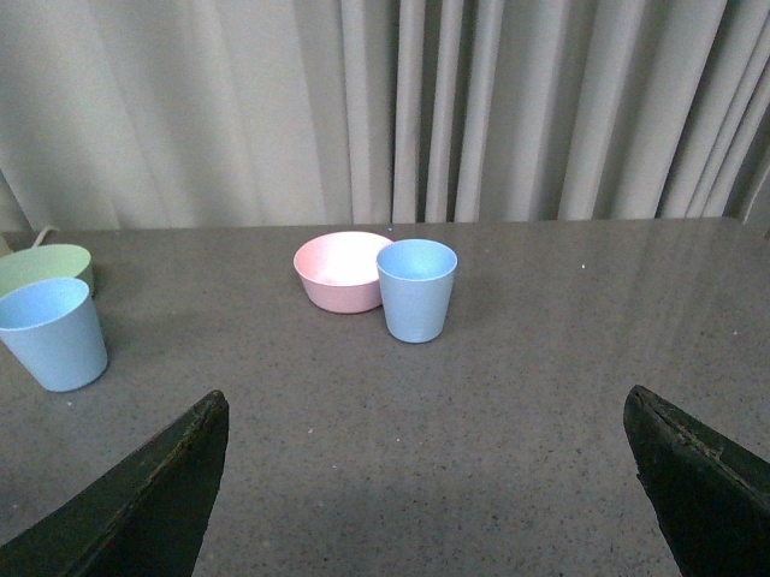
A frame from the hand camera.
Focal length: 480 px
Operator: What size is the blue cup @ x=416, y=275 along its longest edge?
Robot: around 0.104 meters
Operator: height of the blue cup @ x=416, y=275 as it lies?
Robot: around 0.081 meters
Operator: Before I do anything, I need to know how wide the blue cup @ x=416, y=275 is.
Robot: around 0.066 meters
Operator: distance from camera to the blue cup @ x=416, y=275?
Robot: around 0.494 meters
